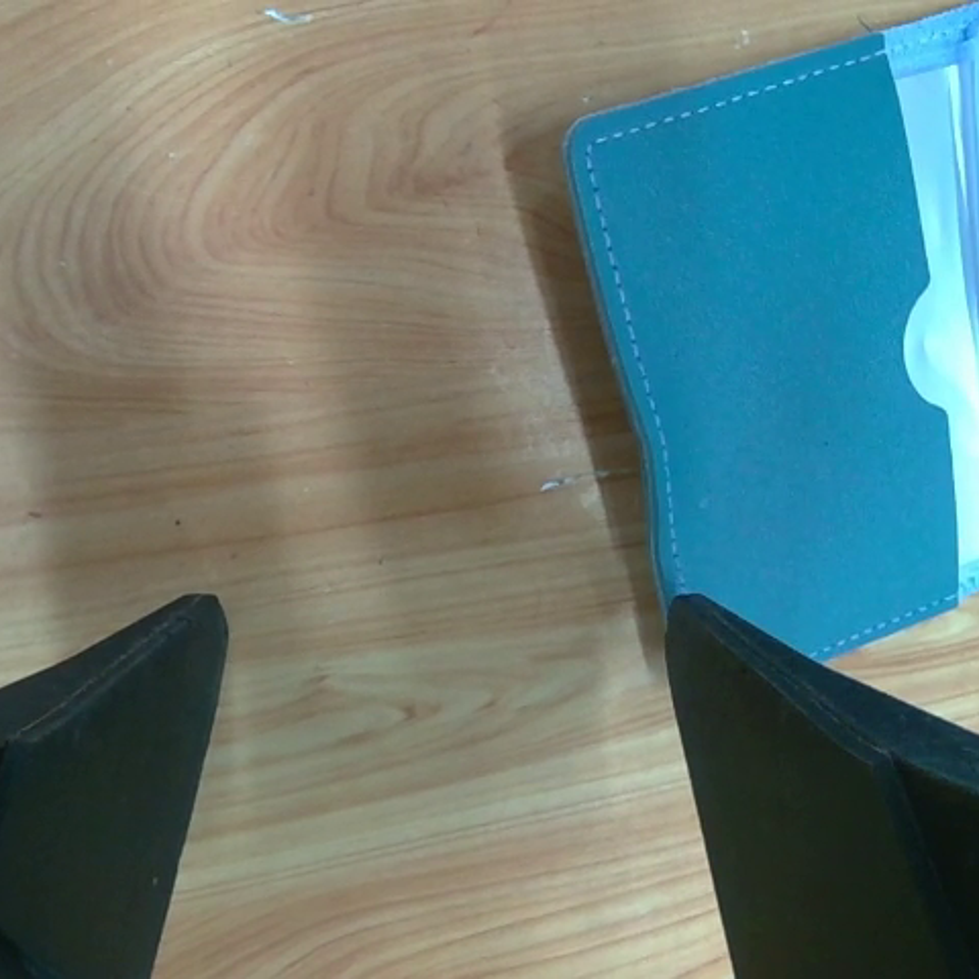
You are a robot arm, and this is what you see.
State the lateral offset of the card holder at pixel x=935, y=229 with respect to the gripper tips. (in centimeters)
8.3 centimeters to the right, more or less.

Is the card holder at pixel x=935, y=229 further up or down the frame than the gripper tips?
The card holder at pixel x=935, y=229 is further up in the frame.

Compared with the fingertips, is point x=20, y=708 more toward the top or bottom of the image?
Point x=20, y=708 is closer to the bottom edge than the fingertips.

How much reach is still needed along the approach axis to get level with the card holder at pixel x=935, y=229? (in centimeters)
5.0 centimeters from the fingertips.

